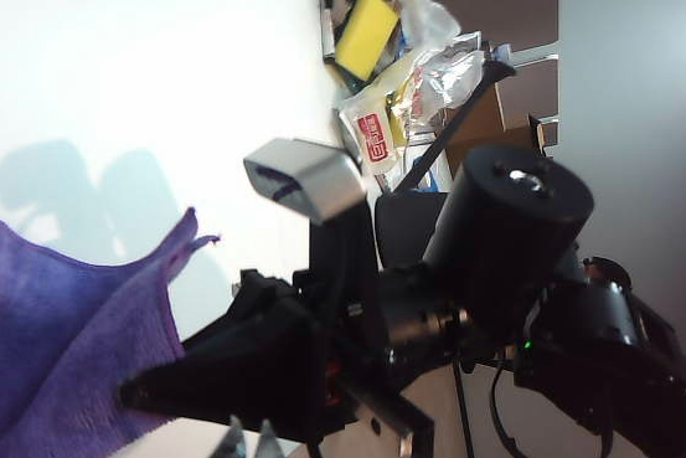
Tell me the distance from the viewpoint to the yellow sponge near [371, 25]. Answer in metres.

About 0.80 m

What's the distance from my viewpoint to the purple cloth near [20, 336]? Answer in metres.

About 0.29 m

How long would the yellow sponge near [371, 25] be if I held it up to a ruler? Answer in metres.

About 0.11 m

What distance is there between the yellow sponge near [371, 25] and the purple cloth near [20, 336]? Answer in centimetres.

About 66 cm

